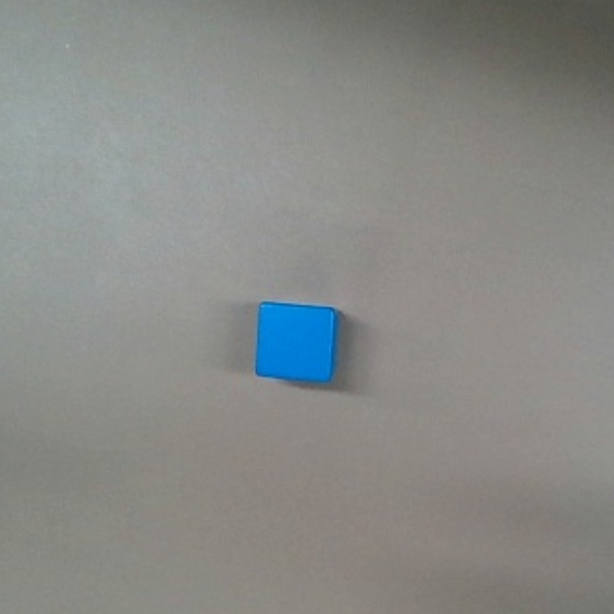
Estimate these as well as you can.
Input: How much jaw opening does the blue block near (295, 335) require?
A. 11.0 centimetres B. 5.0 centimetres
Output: B. 5.0 centimetres
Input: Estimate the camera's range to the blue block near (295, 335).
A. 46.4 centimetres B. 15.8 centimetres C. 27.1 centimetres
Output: A. 46.4 centimetres
